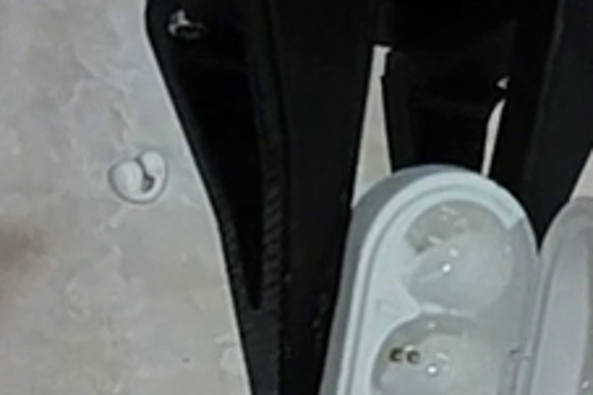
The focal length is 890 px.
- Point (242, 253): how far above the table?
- 283 mm.
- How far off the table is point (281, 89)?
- 310 mm.
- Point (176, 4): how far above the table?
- 283 mm.
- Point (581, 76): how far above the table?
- 319 mm.
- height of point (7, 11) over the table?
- 0 mm.
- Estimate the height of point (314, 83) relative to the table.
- 312 mm.
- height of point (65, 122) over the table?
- 0 mm.
